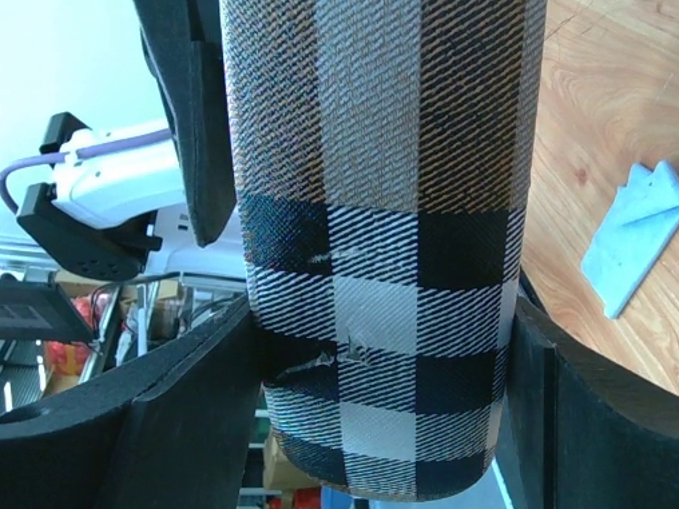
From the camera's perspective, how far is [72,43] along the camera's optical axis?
77.8cm

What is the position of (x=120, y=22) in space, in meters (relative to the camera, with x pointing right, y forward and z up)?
(-0.279, 0.763, 0.301)

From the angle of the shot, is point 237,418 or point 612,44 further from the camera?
point 612,44

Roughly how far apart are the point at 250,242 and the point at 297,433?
1.87 inches

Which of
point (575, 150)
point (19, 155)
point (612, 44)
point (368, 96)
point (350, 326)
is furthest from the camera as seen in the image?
point (19, 155)

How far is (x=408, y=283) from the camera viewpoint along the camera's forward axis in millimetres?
114

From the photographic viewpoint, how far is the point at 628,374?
0.08m

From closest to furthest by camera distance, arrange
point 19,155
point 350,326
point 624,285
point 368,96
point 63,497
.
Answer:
point 63,497
point 368,96
point 350,326
point 624,285
point 19,155

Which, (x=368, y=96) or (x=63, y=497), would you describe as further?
(x=368, y=96)

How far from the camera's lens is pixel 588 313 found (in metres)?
0.43

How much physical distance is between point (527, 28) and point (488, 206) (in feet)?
0.11

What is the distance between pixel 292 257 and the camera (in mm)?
119

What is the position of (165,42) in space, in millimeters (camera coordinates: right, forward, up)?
(-57, 195, 71)

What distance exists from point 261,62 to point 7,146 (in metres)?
0.89

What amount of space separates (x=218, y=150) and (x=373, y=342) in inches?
3.67

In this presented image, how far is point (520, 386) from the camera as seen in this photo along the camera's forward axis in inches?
4.56

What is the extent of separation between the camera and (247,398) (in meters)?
0.13

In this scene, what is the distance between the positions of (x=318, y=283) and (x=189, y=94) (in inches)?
3.80

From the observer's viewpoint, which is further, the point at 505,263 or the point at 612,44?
the point at 612,44

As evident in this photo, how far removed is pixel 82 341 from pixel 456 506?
692 mm

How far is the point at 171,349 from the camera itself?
0.11 m

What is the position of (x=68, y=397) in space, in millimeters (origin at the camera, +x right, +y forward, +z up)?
(-37, 86, -20)

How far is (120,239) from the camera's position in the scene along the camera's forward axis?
489 millimetres
